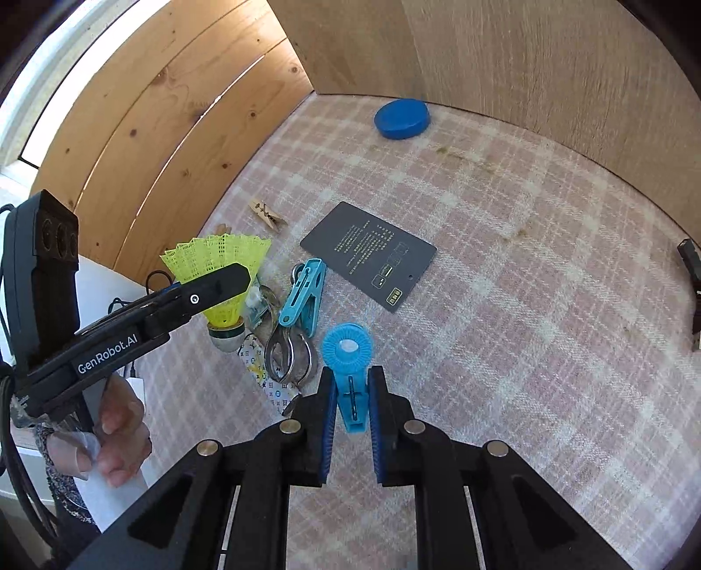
Question: How far off is the point at x=197, y=411 from whoever took this picture? Use centimeters. Format: JSON
Answer: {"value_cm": 23.6}

Question: What's the depth to the blue clip seen at x=349, y=377? Use centimeters. Format: JSON
Answer: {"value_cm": 11.8}

Question: Depth check: which is nearer the camera, the point at x=541, y=375 or the point at x=293, y=502? Format: JSON
Answer: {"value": "point at x=541, y=375"}

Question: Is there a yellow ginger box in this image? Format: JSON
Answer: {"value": false}

